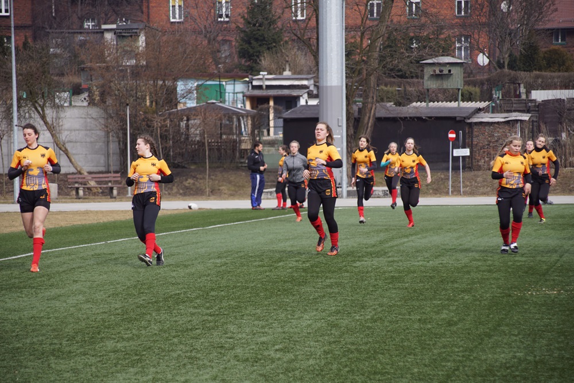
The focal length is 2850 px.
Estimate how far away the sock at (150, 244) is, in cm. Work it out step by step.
Opposite edges: (151, 232), (149, 257)
True span ≈ 29.3 cm
Apparent span = √((151 - 149)² + (257 - 232)²) = 25 px
Depth = focal length × true span / apparent span = 2850 × 29.3 / 25 = 3340.2 cm
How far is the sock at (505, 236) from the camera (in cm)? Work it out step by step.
Opposite edges: (504, 229), (507, 245)
True span ≈ 21.6 cm
Apparent span = √((507 - 504)² + (245 - 229)²) = 16 px
Depth = focal length × true span / apparent span = 2850 × 21.6 / 16 = 3847.5 cm
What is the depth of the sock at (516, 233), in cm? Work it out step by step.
Opposite edges: (514, 221), (514, 243)
True span ≈ 28.8 cm
Apparent span = 243 - 221 = 22 px
Depth = focal length × true span / apparent span = 2850 × 28.8 / 22 = 3730.9 cm
